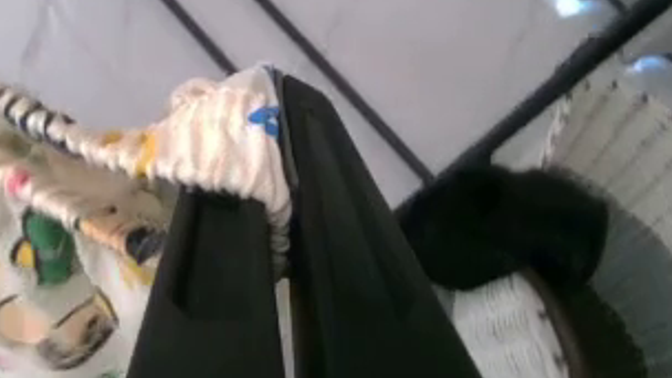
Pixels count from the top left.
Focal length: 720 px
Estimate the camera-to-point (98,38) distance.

45.2 inches, roughly.

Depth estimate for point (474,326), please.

About 30.7 inches from the camera.

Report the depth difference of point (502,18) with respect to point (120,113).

Point (502,18) is 13.0 inches farther back.

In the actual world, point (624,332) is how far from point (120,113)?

Roughly 30.9 inches in a straight line.

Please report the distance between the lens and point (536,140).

Looks like 32.6 inches.

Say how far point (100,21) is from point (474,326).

Just about 30.8 inches.

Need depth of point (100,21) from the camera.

45.7 inches.

